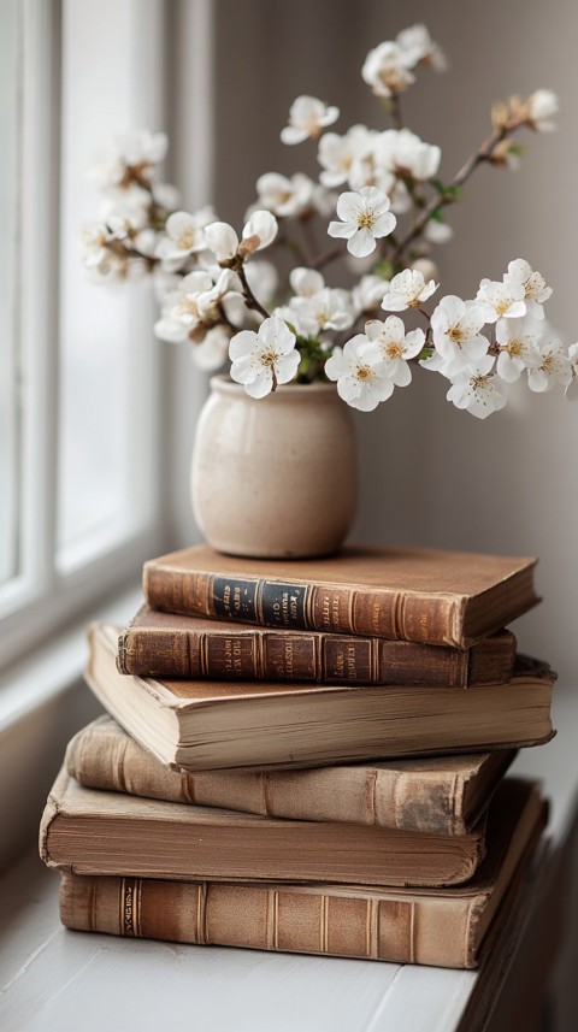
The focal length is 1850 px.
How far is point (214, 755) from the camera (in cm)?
84.5
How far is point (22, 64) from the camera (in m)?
1.026
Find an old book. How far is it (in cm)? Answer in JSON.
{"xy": [328, 903], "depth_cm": 86.2}
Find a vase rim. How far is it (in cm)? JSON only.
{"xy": [279, 393], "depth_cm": 93.5}
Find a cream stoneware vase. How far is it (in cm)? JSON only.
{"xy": [273, 470], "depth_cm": 94.0}
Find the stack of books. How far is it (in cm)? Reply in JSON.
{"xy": [308, 759], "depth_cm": 85.9}
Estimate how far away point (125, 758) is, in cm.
88.7
